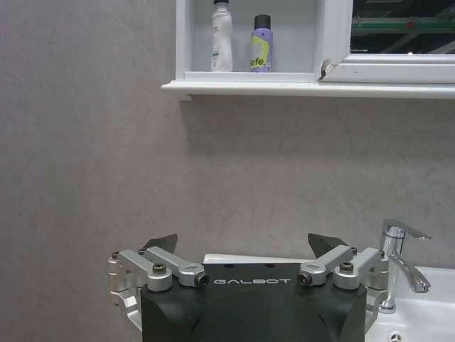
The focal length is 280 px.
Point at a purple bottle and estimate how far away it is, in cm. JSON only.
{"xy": [263, 35], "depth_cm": 54.3}
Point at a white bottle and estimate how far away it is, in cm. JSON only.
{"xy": [222, 53], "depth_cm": 54.2}
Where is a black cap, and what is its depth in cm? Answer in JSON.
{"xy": [263, 21], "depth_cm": 54.3}
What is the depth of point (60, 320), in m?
0.737
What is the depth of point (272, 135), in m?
0.623
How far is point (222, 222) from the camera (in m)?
0.659
